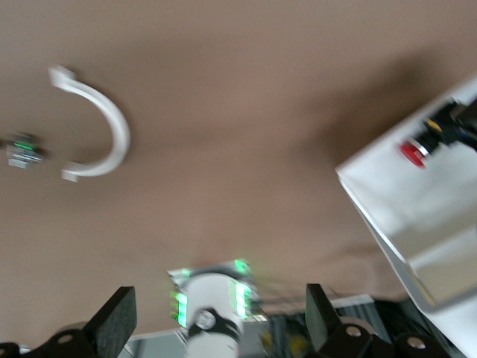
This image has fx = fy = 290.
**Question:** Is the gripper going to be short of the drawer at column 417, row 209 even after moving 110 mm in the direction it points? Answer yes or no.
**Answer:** Yes.

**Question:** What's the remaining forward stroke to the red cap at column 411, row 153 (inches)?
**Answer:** 8.0 in.

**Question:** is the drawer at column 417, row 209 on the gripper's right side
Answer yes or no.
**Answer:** Yes.

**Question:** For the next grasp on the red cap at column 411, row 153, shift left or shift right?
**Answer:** Right.

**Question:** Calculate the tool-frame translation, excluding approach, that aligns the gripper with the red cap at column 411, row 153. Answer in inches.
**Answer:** Right: 8.8 in, up: 3.2 in.

